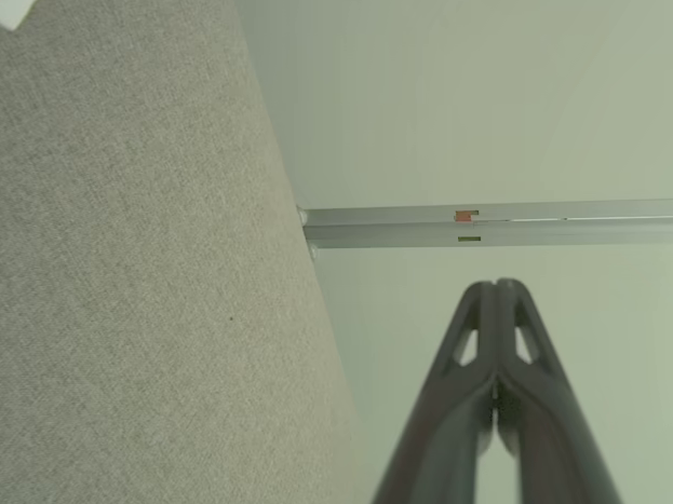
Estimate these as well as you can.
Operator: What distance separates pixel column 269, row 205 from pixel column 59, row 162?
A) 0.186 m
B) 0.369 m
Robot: A) 0.186 m
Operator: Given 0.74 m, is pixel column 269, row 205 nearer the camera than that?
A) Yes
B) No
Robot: A) Yes
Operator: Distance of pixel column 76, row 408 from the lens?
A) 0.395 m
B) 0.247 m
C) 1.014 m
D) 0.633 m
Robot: B) 0.247 m
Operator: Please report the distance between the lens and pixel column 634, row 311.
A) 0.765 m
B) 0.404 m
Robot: A) 0.765 m
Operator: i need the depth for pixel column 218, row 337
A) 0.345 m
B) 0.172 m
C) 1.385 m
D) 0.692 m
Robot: A) 0.345 m
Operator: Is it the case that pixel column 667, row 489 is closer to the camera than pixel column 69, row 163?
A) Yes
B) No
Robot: B) No
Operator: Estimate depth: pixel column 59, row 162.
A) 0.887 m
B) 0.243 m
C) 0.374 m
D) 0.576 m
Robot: B) 0.243 m
